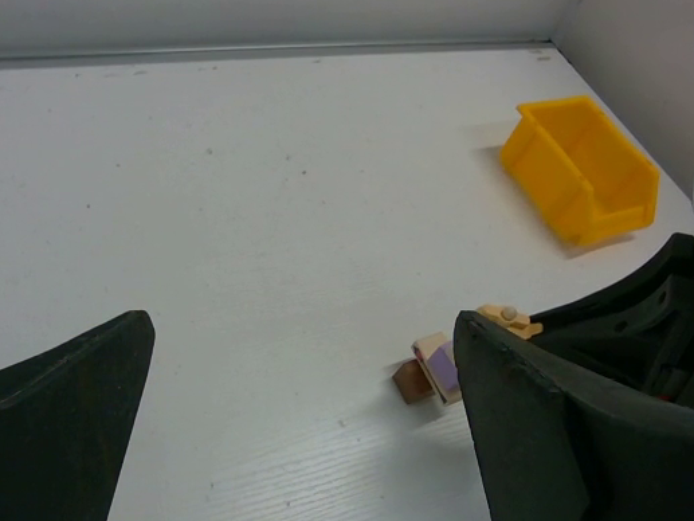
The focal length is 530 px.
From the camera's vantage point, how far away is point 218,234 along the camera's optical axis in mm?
511

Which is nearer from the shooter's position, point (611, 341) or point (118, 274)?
point (611, 341)

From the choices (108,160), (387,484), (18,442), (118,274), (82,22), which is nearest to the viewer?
(18,442)

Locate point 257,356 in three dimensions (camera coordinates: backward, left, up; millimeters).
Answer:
(-450, 78, -83)

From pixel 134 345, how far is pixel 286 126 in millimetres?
521

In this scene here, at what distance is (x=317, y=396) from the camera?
442mm

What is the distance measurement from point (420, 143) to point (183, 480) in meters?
0.47

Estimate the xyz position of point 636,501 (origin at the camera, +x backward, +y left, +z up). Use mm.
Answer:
(-65, -35, -30)

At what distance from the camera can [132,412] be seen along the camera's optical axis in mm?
132

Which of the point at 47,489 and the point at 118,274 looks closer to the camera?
the point at 47,489

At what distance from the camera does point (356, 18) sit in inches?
29.94

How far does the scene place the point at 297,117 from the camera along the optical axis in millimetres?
636

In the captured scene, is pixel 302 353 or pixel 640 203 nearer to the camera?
pixel 302 353

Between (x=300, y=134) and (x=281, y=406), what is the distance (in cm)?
32.9

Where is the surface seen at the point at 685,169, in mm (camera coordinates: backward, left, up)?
(-794, -500, 134)

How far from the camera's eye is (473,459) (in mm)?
445

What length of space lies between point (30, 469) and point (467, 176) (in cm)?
61.6

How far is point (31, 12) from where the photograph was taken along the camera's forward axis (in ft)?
1.92

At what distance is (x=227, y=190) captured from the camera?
54.5cm

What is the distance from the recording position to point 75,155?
0.52 metres

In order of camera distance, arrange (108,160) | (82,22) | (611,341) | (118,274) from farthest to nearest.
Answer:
(82,22) → (108,160) → (118,274) → (611,341)

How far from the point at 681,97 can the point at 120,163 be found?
77.4cm

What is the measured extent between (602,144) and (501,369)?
645 millimetres
